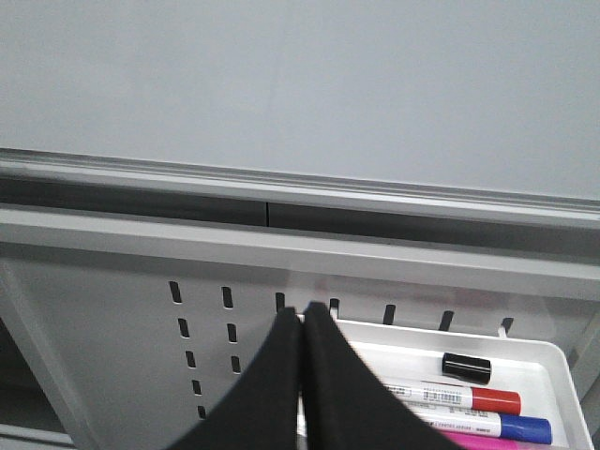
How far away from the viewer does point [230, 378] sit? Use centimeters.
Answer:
~42.0 centimeters
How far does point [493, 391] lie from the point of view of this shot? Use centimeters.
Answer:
~32.2 centimeters
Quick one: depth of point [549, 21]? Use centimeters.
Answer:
~20.7 centimeters
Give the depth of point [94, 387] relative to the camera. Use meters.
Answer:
~0.446 meters
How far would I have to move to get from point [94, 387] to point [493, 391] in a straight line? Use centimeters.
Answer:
~35.8 centimeters
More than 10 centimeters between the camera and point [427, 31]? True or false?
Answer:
true
